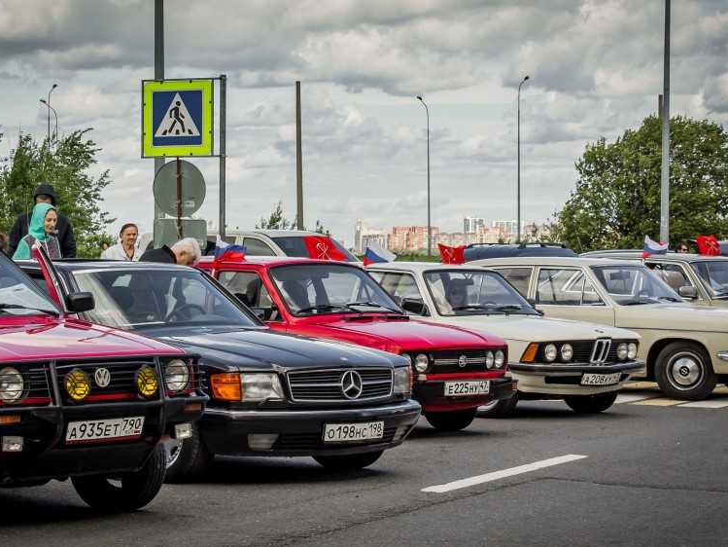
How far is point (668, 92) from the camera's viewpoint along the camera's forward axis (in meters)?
32.8

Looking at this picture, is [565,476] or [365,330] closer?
[565,476]

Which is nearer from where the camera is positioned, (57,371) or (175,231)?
(57,371)

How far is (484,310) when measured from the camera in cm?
1490

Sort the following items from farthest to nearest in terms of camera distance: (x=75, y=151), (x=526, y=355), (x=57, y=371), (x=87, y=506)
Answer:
(x=75, y=151) > (x=526, y=355) > (x=87, y=506) > (x=57, y=371)

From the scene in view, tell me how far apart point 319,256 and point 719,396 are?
23.4 ft

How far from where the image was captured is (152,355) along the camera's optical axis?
7.79m

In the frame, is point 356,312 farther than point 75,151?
No

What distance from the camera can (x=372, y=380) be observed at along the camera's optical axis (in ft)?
32.7

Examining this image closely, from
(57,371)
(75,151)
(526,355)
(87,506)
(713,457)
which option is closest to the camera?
(57,371)

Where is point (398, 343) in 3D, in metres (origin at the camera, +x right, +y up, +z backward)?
(0.29, -0.59, -11.92)

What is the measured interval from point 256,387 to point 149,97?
7.58m

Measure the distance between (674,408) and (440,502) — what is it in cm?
748

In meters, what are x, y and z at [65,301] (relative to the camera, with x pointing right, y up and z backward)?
(-2.05, -0.19, -9.56)

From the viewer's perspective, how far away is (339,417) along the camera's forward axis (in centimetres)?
955

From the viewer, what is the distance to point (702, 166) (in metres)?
72.6

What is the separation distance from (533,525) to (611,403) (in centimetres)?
739

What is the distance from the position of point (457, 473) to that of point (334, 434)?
1189 mm

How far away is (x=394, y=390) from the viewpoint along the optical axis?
10.2 m

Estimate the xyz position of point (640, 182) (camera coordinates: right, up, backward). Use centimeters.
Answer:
(1401, 461, -7110)

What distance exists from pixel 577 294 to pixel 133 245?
5.49 meters

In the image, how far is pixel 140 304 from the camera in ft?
34.2

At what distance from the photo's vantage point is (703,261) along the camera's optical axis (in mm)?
19441
